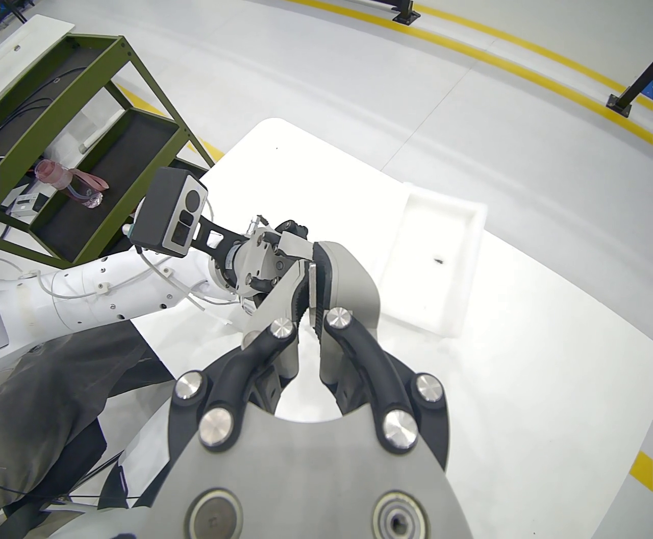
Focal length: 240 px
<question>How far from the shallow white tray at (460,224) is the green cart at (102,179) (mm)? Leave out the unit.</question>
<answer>1178</answer>
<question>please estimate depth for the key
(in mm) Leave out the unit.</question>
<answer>116</answer>
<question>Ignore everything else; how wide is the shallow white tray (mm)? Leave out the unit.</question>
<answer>153</answer>
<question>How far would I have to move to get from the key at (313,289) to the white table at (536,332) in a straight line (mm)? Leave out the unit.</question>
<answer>487</answer>
